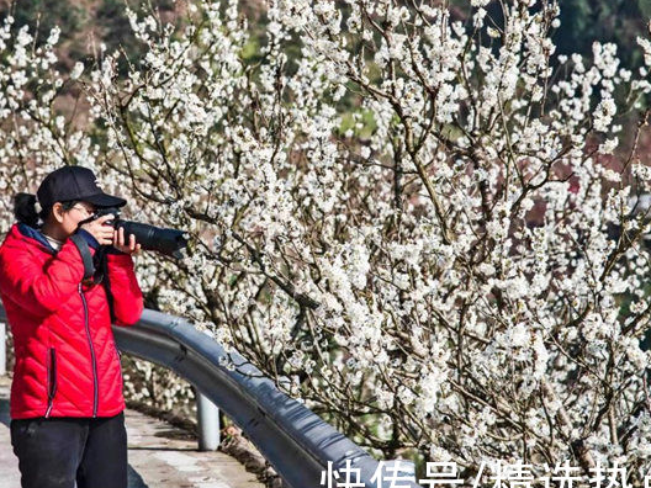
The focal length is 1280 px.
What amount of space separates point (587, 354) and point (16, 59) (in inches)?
320

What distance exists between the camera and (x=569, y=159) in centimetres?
746

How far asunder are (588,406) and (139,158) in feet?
12.9

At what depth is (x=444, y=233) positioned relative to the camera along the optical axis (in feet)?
20.9

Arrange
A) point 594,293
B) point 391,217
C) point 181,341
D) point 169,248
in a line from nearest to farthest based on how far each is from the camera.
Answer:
1. point 169,248
2. point 594,293
3. point 181,341
4. point 391,217

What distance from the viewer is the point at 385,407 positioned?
246 inches

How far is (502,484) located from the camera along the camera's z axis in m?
6.85

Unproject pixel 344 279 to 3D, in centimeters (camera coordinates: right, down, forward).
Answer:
(8, 15, 560)

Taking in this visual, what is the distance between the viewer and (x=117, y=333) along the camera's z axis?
940 centimetres

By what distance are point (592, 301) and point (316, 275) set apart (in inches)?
63.7

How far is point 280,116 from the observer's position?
8.19 m

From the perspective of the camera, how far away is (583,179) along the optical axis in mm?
11596

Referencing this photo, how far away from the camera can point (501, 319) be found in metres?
5.99

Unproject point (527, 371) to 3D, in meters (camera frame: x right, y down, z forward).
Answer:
(0.92, 0.58, 5.86)

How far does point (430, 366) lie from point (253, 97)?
3.18 meters

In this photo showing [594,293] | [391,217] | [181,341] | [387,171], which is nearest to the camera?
[594,293]

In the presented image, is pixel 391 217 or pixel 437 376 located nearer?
pixel 437 376

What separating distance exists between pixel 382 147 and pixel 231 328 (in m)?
6.70

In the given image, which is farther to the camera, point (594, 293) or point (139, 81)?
point (139, 81)

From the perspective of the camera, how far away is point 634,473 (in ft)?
22.8

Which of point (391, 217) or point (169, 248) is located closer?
point (169, 248)

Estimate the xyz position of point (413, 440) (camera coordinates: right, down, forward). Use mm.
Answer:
(468, 1046, 6824)

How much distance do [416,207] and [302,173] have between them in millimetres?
1599
